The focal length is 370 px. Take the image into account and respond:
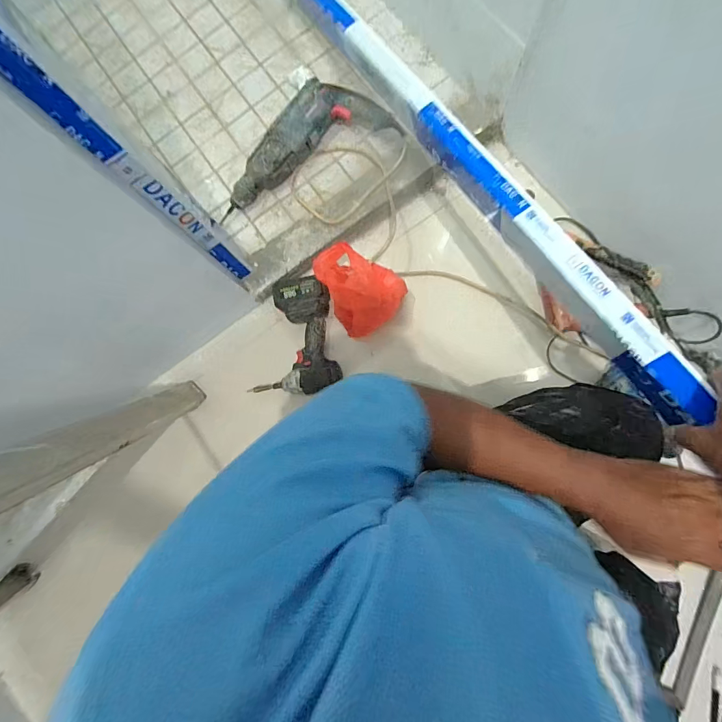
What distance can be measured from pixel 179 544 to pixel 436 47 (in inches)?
42.87

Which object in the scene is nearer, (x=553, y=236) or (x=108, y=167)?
(x=108, y=167)

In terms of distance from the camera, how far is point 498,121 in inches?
32.81

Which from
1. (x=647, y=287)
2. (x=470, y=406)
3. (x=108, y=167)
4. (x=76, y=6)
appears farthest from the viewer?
(x=76, y=6)

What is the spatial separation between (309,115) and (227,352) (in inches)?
21.85

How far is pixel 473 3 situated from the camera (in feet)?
2.334

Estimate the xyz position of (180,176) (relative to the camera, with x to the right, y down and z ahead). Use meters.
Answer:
(-0.438, -0.447, 0.899)

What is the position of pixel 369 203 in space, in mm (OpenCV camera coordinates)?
(18, -349, 824)

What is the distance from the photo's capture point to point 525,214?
0.495m

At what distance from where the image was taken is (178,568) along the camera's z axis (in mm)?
171

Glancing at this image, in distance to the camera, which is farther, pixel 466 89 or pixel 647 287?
pixel 466 89

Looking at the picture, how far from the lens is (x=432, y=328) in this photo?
835 mm

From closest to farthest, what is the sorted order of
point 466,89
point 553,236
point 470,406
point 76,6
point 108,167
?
1. point 470,406
2. point 108,167
3. point 553,236
4. point 466,89
5. point 76,6

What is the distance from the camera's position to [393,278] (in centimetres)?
76.2

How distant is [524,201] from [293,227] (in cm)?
50.6

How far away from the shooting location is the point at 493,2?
66.9cm

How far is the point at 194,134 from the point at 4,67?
2.278 ft

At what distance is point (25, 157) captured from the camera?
0.341 m

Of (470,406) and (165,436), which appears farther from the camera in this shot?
(165,436)

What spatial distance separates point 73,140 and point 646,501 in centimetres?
68.5

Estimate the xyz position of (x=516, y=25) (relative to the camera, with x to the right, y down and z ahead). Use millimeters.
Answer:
(273, -590, 651)

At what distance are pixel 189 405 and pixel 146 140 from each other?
0.693 metres

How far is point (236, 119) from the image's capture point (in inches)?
35.77
